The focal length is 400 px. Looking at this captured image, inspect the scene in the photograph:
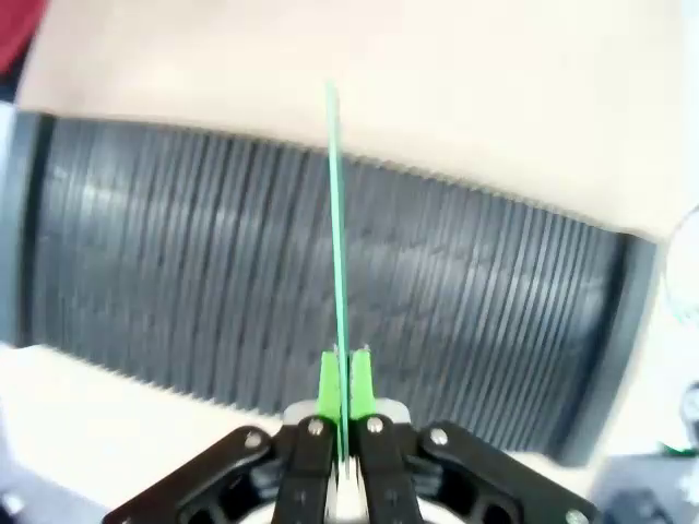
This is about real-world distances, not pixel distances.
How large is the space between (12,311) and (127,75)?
0.655 ft

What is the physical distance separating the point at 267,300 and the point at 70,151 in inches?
7.24

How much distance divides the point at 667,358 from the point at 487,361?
8.46 inches

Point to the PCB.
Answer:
(335, 229)

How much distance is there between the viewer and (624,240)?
9.03 inches

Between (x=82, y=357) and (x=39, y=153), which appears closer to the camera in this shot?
(x=39, y=153)

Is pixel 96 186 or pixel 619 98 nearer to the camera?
pixel 96 186

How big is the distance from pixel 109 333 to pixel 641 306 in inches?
15.10

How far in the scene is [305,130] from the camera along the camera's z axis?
0.26 metres

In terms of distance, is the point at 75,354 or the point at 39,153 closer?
the point at 39,153

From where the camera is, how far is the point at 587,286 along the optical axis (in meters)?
0.25

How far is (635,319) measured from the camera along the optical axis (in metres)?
0.23

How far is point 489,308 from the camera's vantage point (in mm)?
250

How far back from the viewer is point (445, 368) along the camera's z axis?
254 millimetres

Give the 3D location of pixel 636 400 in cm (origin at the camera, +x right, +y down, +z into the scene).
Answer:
(27.1, 12.5, 28.9)

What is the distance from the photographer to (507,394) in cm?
25.8

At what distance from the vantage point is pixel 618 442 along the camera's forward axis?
294mm

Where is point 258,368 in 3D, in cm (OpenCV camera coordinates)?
(-6.0, 6.7, 25.3)
